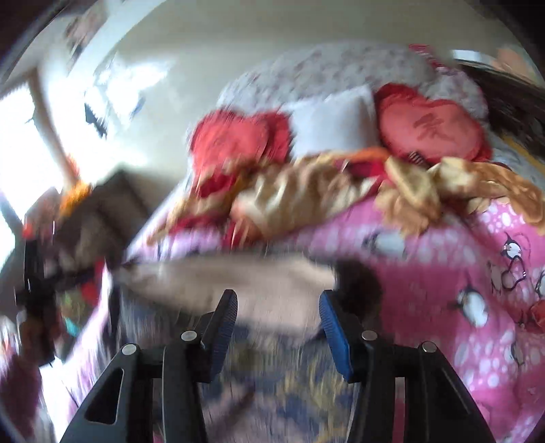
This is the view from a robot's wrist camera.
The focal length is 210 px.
Q: How far off is the white pillow at column 333, row 116 from the spot at pixel column 435, row 291 in cm?
A: 56.5 centimeters
Q: Tell me which of the spot at pixel column 275, row 404 and the white pillow at column 333, row 116 sits nearer to the lens.
A: the spot at pixel column 275, row 404
Q: what depth is the spot at pixel column 355, row 104 at
Use cm.
A: 51.7 centimeters
Q: Report the point-to-point distance between the spot at pixel column 428, row 266 and the spot at pixel column 170, row 168. Use cm.
A: 155.4 centimeters
Q: Need the farther of the spot at pixel column 435, row 291 and the spot at pixel column 155, row 148 from the camera.
A: the spot at pixel column 155, row 148
Q: Give the depth of the spot at pixel column 428, row 266 relative to the camera. Use cm.
A: 17.3 centimeters
